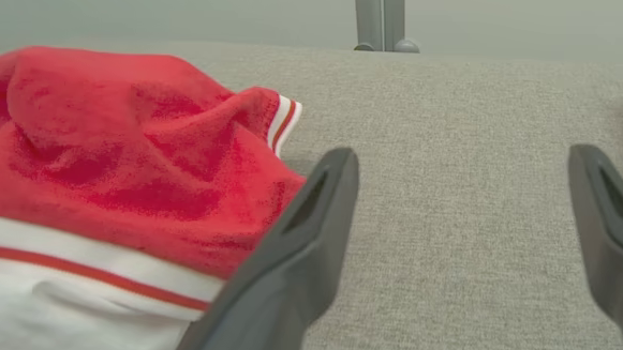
which farther the garment located at 27,217 vs the surface at 246,32: surface at 246,32
foreground pick, the surface at 113,261 vs the surface at 510,101: surface at 113,261
viewer distance to the surface at 488,267 (cm): 24.4
distance the surface at 488,267 to the garment located at 27,217 (cm): 18.0
distance the surface at 510,101 to the surface at 91,257 (cm): 28.8
the surface at 211,269 depth beyond the surface at 622,237 (cm): 13.4
the surface at 91,257 distance from lens (cm): 19.1
